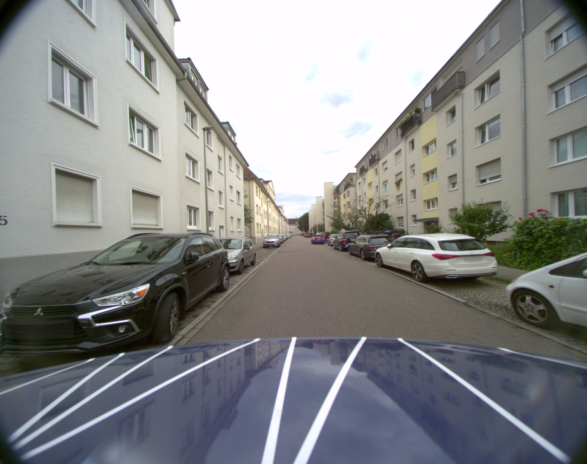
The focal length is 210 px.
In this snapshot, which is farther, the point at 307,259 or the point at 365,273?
the point at 307,259

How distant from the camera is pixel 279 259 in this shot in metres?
13.5

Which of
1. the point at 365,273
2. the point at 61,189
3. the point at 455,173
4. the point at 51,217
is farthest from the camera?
the point at 455,173

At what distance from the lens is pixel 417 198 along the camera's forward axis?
21.9m

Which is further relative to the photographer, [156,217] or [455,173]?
[455,173]

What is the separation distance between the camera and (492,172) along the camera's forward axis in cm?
1368

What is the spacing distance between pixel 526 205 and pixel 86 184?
65.6ft

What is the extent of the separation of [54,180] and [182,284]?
5.37 metres

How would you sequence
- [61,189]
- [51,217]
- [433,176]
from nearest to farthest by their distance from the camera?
1. [51,217]
2. [61,189]
3. [433,176]

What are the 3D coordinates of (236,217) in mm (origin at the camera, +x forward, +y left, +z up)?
(21967, 6213, 1797)

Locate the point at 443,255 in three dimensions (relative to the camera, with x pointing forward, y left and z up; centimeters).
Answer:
(567, -410, -59)

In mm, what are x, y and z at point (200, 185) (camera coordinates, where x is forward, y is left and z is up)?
(13779, 6309, 3225)

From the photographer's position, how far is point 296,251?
18968mm

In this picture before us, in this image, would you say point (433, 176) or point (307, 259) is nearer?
point (307, 259)

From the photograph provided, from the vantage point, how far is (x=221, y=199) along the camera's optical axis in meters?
18.5

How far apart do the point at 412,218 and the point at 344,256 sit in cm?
1307

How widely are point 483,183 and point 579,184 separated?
5480 mm

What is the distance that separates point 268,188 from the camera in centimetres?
4723

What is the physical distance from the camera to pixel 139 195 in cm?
819

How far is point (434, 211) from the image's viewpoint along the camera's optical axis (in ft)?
63.4

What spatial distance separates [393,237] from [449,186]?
20.8ft

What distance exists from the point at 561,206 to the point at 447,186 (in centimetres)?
759

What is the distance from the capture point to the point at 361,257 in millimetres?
11980
